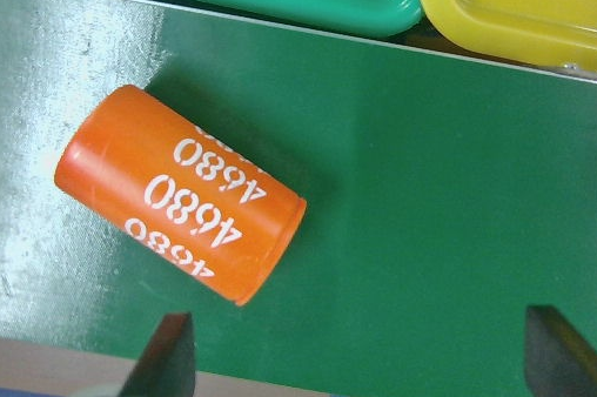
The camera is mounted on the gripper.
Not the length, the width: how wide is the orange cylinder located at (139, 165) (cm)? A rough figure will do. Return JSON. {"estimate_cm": 4}
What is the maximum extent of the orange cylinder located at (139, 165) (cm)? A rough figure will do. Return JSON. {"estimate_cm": 8}
